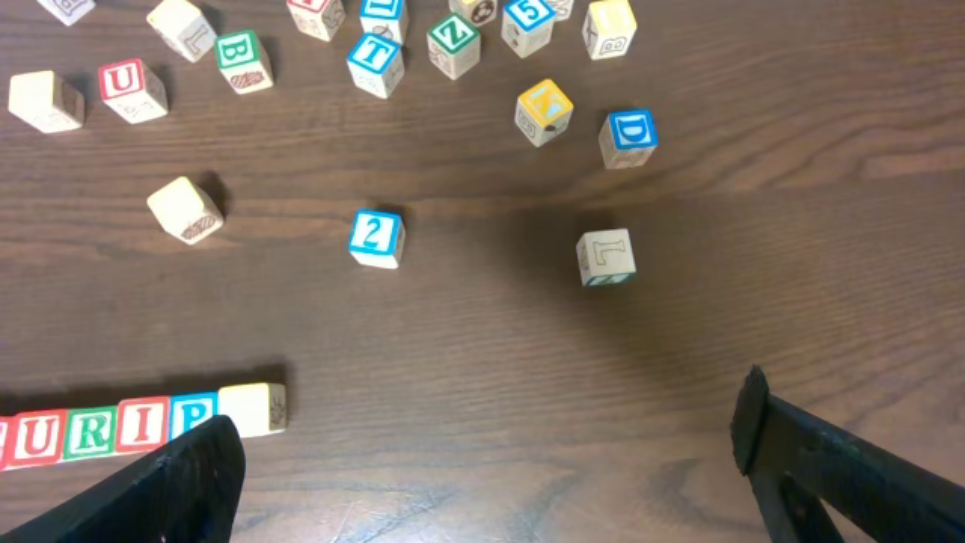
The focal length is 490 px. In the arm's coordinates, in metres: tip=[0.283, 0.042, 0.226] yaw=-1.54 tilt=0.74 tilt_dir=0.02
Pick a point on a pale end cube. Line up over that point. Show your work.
Pale end cube: pixel (605, 251)
Spot straight below the gripper: (474, 435)
Offset right in the picture ≈ 0.085 m
Offset up in the picture ≈ 0.115 m
Picture right, in the arm's axes = (cos(yaw), sin(yaw)) = (cos(-1.54), sin(-1.54)) = (0.031, -1.000)
Picture up, in the arm's axes = (-sin(yaw), cos(yaw)) = (1.000, 0.031)
Move = offset right × picture right + offset up × picture up = 0.085 × (0.031, -1.000) + 0.115 × (1.000, 0.031) = (0.118, -0.081) m
Target = tip + move = (0.283, 0.042) + (0.118, -0.081) = (0.401, -0.039) m
Length of the move = √(0.118² + (-0.081)²) = 0.143 m
Already lined up (within 0.02 m)? 0.143 ≥ 0.02, so no
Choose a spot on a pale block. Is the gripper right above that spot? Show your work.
Pale block: pixel (186, 211)
Spot straight below the gripper: (474, 435)
Offset right in the picture ≈ -0.194 m
Offset up in the picture ≈ 0.139 m
Picture right, in the arm's axes = (cos(yaw), sin(yaw)) = (cos(-1.54), sin(-1.54)) = (0.031, -1.000)
Picture up, in the arm's axes = (-sin(yaw), cos(yaw)) = (1.000, 0.031)
Move = offset right × picture right + offset up × picture up = -0.194 × (0.031, -1.000) + 0.139 × (1.000, 0.031) = (0.133, 0.198) m
Target = tip + move = (0.283, 0.042) + (0.133, 0.198) = (0.416, 0.240) m
Length of the move = √(0.133² + 0.198²) = 0.239 m
Lined up (within 0.02 m)? 0.239 ≥ 0.02, so no
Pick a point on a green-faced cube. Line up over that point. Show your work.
Green-faced cube: pixel (243, 59)
Spot straight below the gripper: (474, 435)
Offset right in the picture ≈ -0.172 m
Offset up in the picture ≈ 0.259 m
Picture right, in the arm's axes = (cos(yaw), sin(yaw)) = (cos(-1.54), sin(-1.54)) = (0.031, -1.000)
Picture up, in the arm's axes = (-sin(yaw), cos(yaw)) = (1.000, 0.031)
Move = offset right × picture right + offset up × picture up = -0.172 × (0.031, -1.000) + 0.259 × (1.000, 0.031) = (0.254, 0.180) m
Target = tip + move = (0.283, 0.042) + (0.254, 0.180) = (0.537, 0.222) m
Length of the move = √(0.254² + 0.180²) = 0.311 m
Already lined up (within 0.02 m)? 0.311 ≥ 0.02, so no
